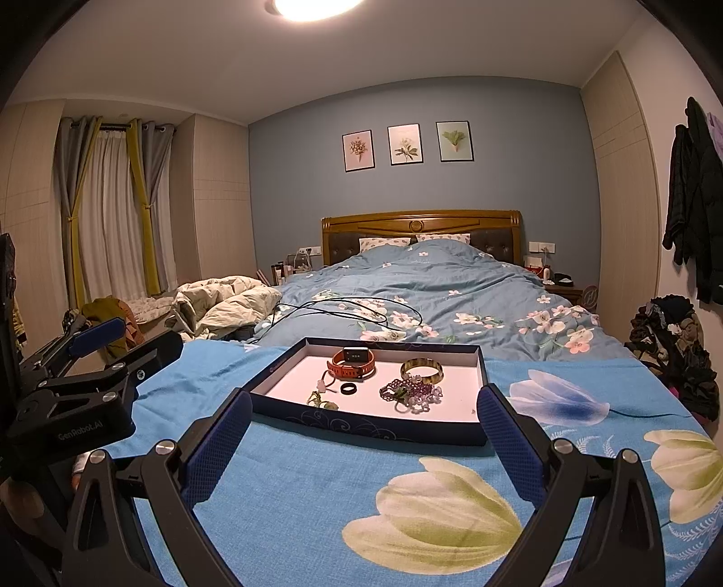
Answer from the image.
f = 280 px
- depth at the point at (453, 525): 16cm.
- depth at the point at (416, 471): 22cm.
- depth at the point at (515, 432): 7cm.
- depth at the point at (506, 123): 178cm.
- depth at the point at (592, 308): 191cm.
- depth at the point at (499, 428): 8cm.
